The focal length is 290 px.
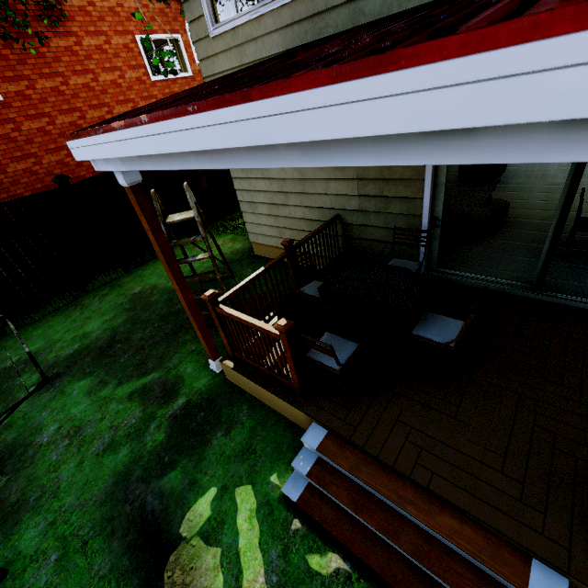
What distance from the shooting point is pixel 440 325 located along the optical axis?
306 centimetres

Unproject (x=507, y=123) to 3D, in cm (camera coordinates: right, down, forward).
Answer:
(53, -42, 73)

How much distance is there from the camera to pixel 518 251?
15.7 ft

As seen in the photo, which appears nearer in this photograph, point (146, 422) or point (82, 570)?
point (82, 570)

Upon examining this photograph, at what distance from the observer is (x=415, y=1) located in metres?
3.05

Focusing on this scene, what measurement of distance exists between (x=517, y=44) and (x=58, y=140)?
44.6ft

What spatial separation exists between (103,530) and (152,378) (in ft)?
6.23

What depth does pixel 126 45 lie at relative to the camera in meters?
10.9

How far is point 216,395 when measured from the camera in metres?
3.97

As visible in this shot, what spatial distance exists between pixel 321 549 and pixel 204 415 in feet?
6.45

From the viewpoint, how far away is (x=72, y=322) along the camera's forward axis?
6262mm

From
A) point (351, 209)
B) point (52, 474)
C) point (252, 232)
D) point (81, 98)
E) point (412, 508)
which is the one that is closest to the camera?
point (412, 508)

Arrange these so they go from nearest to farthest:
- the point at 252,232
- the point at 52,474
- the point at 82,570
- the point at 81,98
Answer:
1. the point at 82,570
2. the point at 52,474
3. the point at 252,232
4. the point at 81,98

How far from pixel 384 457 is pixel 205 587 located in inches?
70.9

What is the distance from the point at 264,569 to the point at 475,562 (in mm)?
1610

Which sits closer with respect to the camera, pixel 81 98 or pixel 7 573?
pixel 7 573

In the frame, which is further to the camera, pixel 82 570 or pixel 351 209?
pixel 351 209

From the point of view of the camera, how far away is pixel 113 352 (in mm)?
5148

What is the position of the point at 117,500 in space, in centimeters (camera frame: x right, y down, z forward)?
(-186, 216, 308)

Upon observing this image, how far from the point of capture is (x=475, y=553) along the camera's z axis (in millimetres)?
2031

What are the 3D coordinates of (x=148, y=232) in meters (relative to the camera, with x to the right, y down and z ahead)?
(-1.57, -0.66, 3.17)

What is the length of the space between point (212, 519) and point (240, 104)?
11.0ft

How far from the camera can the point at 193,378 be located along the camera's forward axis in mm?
4293
